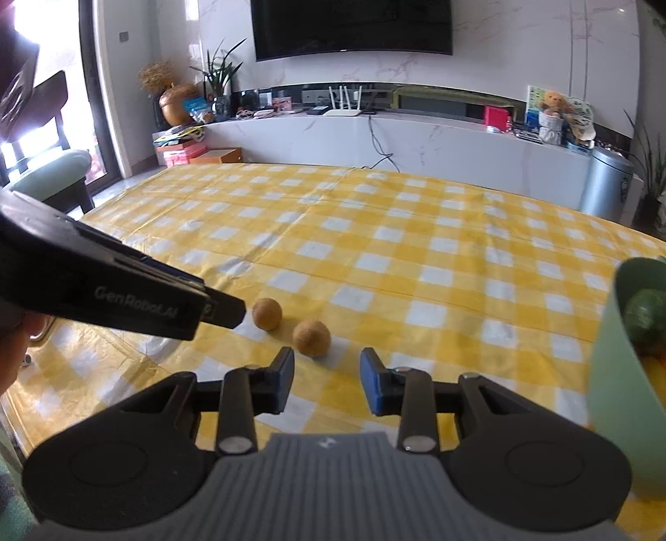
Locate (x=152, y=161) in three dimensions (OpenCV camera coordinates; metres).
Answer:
(-1.618, -0.993, 2.371)

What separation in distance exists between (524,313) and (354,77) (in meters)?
1.856

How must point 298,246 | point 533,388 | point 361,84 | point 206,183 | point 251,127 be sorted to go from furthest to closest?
point 251,127 > point 361,84 > point 206,183 > point 298,246 > point 533,388

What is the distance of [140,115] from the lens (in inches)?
83.72

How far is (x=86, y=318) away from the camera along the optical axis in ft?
0.232

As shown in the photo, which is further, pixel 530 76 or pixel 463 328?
pixel 530 76

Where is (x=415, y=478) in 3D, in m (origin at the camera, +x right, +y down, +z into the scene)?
(0.014, 0.035, 0.044)

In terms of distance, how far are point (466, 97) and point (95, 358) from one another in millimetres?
1941

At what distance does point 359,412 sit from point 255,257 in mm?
199

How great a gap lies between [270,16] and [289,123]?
30.55 inches

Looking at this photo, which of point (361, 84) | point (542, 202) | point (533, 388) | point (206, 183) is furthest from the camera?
point (361, 84)

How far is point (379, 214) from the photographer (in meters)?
0.383

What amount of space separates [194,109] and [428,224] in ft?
7.482

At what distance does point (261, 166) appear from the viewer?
58.1 centimetres

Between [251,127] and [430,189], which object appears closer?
[430,189]

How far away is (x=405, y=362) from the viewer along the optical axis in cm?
20.7

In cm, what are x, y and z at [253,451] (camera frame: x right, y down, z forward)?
(-1.6, 3.6, 5.4)

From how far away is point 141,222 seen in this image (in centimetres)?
42.7

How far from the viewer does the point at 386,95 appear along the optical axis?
1.657 meters

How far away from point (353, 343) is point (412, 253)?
13.2cm

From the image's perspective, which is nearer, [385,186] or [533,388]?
[533,388]

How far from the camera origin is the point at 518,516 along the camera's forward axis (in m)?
0.032

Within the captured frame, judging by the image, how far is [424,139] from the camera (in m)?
1.493
